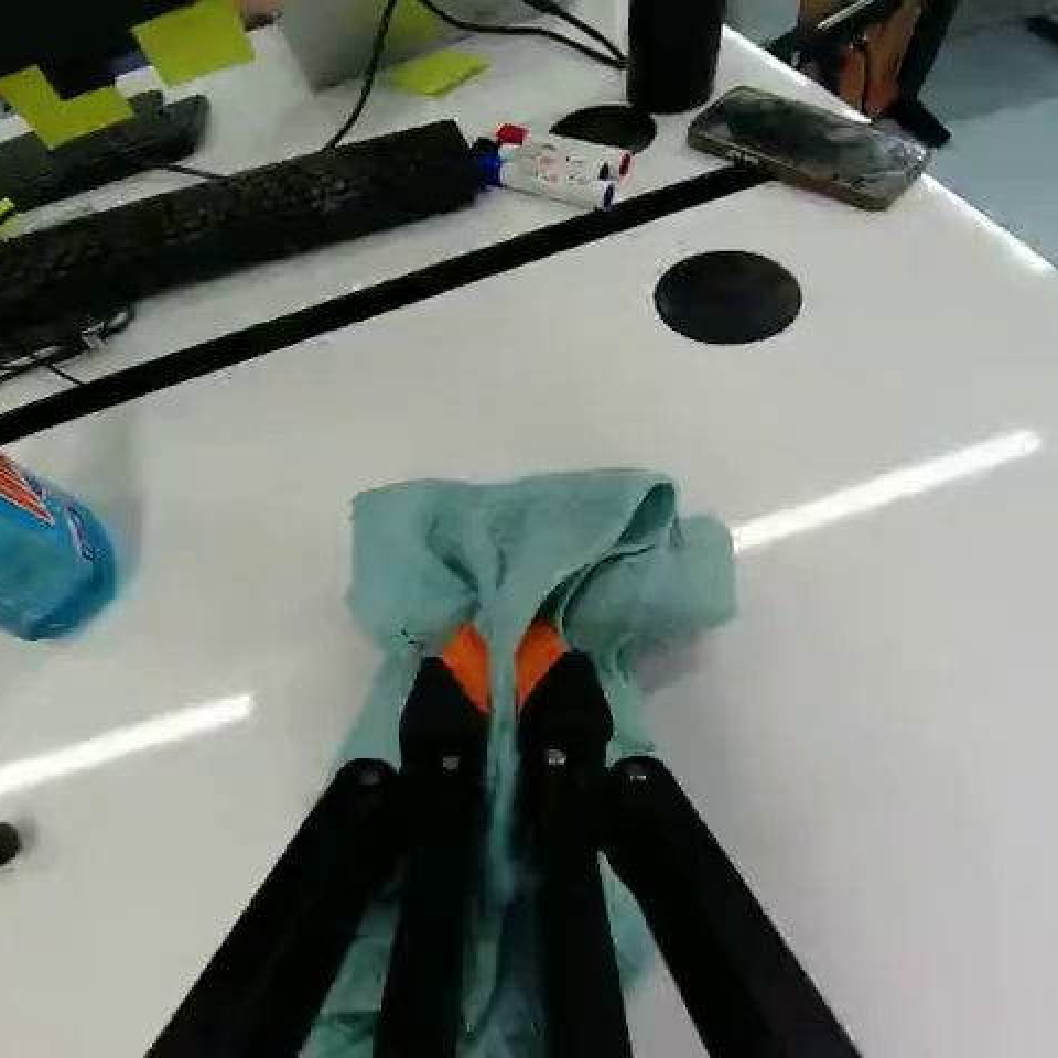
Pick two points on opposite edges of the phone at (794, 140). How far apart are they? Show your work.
Real size ≈ 16.4 cm
Endpoints: (703, 110), (912, 180)
Size in pixels = √((912 − 703)² + (180 − 110)²) = 220 px
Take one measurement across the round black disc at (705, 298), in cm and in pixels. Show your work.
Real size ≈ 9.1 cm
Endpoints: (653, 298), (801, 298)
Size in pixels = 801 − 653 = 148 px
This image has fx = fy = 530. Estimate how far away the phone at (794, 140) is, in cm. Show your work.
Distance = focal length × real size / size in pixels = 530 × 16.4 / 220 = 39.5 cm
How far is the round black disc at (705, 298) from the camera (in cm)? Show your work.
Distance = focal length × real size / size in pixels = 530 × 9.1 / 148 = 32.6 cm
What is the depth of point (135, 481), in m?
0.34
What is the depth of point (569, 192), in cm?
39.3
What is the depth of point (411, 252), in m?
0.41
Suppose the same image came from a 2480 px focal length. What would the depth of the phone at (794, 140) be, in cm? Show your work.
Distance = focal length × real size / size in pixels = 2480 × 16.4 / 220 = 184.9 cm
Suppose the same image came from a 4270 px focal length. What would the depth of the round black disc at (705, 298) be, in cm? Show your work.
Distance = focal length × real size / size in pixels = 4270 × 9.1 / 148 = 262.5 cm
